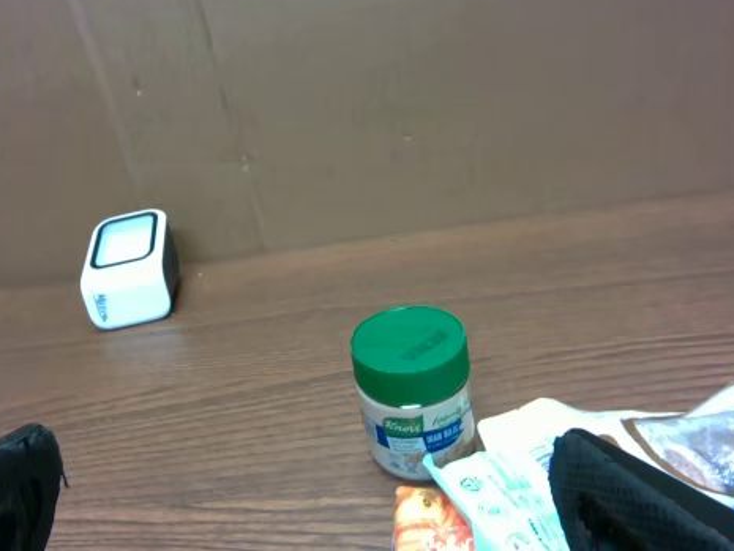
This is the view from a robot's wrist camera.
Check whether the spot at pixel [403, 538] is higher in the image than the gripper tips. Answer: no
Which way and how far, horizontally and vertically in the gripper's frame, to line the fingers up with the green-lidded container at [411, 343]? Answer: right: 55 millimeters / down: 85 millimeters
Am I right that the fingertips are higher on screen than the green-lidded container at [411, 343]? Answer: no
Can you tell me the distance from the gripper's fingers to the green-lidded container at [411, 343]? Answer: about 195 millimeters
